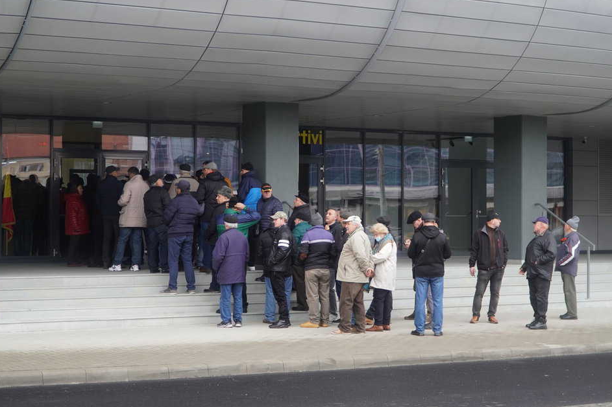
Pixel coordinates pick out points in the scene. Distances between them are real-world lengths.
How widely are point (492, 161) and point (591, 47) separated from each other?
348 inches

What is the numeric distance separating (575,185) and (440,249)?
1411 centimetres

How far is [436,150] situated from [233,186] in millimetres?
6030

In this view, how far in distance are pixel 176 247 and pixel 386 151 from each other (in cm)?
1019

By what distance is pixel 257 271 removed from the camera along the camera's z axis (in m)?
16.3

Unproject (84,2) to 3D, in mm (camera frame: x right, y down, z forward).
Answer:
(-2985, -2717, 12807)

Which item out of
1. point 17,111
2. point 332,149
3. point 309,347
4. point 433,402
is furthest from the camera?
point 332,149

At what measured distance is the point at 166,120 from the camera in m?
20.7

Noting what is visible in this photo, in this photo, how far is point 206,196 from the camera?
50.8 feet

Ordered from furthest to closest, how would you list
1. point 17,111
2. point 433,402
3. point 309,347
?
point 17,111 > point 309,347 > point 433,402

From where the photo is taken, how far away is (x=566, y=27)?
15.9 meters

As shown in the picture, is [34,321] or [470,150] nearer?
[34,321]

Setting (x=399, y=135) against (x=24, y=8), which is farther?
(x=399, y=135)

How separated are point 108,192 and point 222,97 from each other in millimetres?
2693

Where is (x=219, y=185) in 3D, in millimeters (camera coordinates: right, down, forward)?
(-1418, -293, 15593)

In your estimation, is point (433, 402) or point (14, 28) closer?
point (433, 402)

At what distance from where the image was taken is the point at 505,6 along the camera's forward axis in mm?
15117

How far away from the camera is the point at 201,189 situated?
15.5 meters

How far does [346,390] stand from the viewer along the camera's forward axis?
9.24 metres

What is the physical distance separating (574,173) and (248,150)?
12.0m

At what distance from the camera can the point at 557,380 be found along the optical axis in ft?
32.7

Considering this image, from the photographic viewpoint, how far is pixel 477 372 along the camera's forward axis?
34.7 ft

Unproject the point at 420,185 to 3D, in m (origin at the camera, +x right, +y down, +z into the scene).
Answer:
(2.93, -0.45, 24.31)
